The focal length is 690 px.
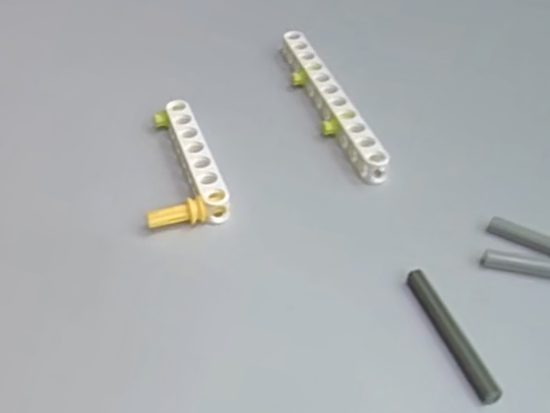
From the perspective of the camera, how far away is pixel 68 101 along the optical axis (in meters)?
0.41

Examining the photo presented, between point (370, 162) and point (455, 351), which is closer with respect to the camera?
point (455, 351)

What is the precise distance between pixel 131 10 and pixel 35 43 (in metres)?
0.06

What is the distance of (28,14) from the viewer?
404 mm

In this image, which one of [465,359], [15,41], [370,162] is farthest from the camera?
[15,41]

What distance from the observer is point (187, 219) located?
24.7cm

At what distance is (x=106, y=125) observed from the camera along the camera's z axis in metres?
0.40

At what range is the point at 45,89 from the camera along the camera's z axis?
0.41 metres

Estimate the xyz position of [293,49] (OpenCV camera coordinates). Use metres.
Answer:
(0.009, -0.074, 0.325)

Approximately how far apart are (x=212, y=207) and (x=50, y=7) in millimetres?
225

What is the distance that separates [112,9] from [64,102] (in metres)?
0.06

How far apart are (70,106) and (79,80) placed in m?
0.02

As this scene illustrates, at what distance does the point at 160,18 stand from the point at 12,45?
86 millimetres

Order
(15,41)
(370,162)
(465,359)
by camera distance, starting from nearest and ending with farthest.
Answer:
(465,359)
(370,162)
(15,41)

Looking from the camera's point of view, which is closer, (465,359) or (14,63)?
(465,359)

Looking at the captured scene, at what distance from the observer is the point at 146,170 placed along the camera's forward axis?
16.17 inches

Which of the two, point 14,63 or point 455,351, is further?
point 14,63

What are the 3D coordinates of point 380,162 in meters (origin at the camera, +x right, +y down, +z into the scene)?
(0.040, -0.017, 0.265)

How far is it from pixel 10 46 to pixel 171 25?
0.09 meters

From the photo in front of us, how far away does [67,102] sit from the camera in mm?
407

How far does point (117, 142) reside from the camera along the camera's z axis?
0.41 metres

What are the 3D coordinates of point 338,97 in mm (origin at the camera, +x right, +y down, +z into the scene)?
(27, -46, 293)

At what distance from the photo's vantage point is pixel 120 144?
16.01 inches
